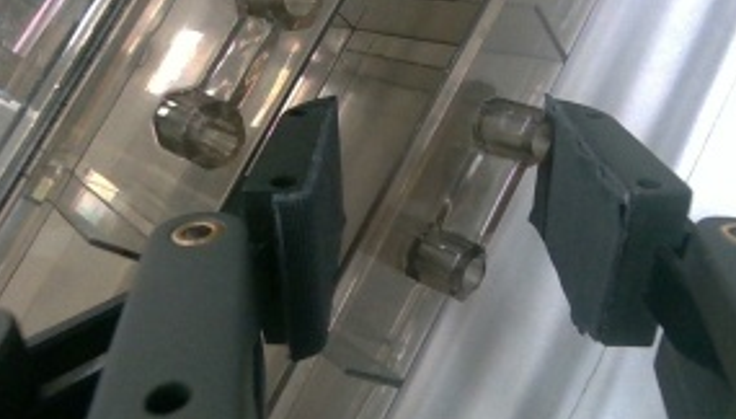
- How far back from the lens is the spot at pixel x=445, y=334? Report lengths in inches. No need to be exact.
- Approximately 6 inches.
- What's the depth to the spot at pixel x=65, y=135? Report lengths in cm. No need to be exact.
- Approximately 8 centimeters.
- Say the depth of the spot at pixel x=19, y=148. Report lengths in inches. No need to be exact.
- Approximately 3 inches.
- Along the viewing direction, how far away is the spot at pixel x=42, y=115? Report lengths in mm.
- Approximately 77 millimeters.
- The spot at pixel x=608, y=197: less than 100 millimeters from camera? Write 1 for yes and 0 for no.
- 1
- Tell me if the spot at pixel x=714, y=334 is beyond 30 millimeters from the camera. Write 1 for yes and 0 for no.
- 1
